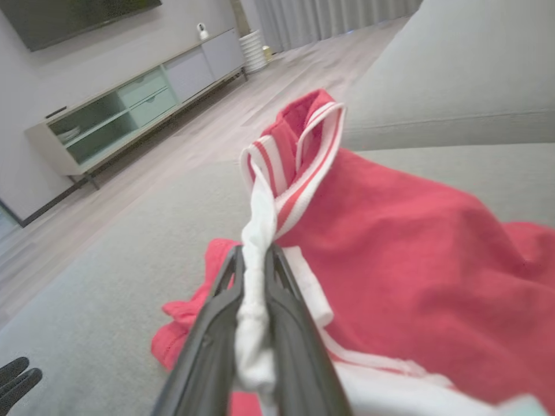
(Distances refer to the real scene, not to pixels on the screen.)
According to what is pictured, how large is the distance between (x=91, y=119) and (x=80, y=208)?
710 mm

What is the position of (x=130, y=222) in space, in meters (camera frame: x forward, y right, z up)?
(0.414, -0.222, -0.021)

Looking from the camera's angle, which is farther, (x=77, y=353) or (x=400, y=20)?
(x=400, y=20)

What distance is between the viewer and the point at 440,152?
308mm

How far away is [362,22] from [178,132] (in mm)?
2333

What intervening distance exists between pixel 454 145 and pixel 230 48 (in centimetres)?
288.4

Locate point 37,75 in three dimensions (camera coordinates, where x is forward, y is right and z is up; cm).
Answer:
(181.8, -161.6, 90.1)

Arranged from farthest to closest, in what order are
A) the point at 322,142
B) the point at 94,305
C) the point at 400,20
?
the point at 400,20, the point at 94,305, the point at 322,142

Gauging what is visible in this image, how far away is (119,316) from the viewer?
0.25 meters

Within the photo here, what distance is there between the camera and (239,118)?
6.806 feet

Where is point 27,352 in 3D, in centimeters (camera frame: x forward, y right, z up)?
(26.0, -26.2, -15.1)

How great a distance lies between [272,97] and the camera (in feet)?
7.25

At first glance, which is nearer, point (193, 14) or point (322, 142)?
point (322, 142)

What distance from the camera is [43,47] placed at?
1.77m

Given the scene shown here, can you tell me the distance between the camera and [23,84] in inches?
69.06

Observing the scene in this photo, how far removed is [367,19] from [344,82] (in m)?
1.79

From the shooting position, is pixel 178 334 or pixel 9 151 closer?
pixel 178 334

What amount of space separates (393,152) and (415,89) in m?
0.22

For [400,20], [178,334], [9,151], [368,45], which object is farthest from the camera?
[400,20]

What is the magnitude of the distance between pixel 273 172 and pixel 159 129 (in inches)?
111.94

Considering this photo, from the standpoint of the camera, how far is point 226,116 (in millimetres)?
2213

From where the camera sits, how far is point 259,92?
2.46 m

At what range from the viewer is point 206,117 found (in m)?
2.41
